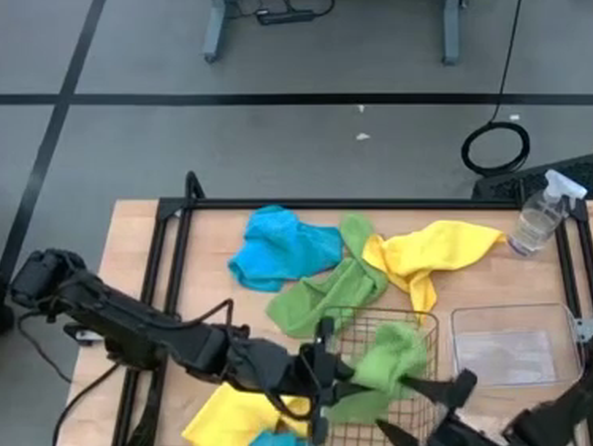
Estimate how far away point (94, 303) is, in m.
0.651
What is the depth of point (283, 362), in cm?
71.0
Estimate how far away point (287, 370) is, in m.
0.705
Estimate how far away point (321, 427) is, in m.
0.687
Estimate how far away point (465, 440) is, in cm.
67.3
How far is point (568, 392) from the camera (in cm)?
66.4
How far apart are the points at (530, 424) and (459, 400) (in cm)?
10.2
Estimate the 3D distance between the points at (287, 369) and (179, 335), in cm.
15.2
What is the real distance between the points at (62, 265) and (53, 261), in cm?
1.3
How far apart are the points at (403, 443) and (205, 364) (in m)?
0.301
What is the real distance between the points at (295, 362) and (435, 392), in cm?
19.7
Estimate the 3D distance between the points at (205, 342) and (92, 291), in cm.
15.6
